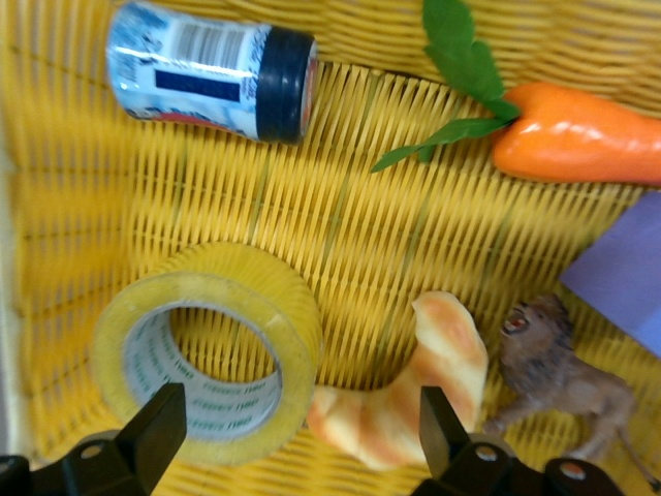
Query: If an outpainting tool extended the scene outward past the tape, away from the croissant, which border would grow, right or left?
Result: left
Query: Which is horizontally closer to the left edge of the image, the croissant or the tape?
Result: the tape
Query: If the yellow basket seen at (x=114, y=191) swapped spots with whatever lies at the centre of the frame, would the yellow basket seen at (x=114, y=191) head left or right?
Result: right
